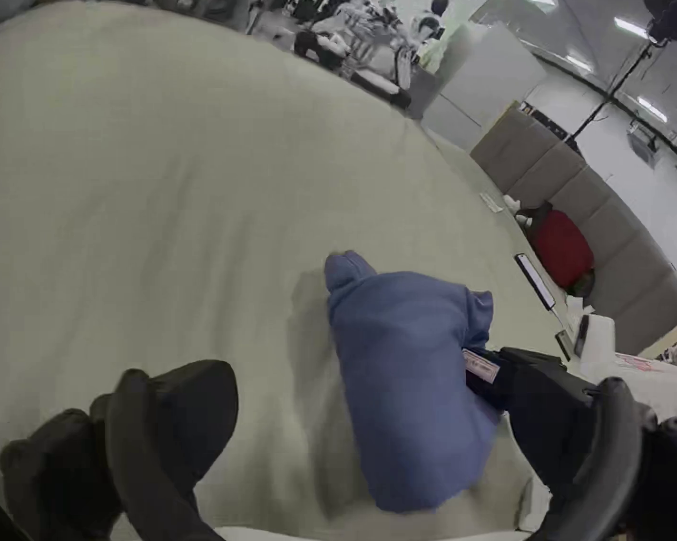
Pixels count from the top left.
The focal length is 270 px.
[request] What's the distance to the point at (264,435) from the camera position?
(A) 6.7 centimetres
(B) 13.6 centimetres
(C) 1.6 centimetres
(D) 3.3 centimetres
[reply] (B)
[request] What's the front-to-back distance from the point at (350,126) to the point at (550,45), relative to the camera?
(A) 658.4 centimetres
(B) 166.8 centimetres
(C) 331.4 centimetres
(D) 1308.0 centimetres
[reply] (C)
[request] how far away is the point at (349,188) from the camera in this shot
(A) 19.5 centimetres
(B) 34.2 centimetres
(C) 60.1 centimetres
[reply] (B)
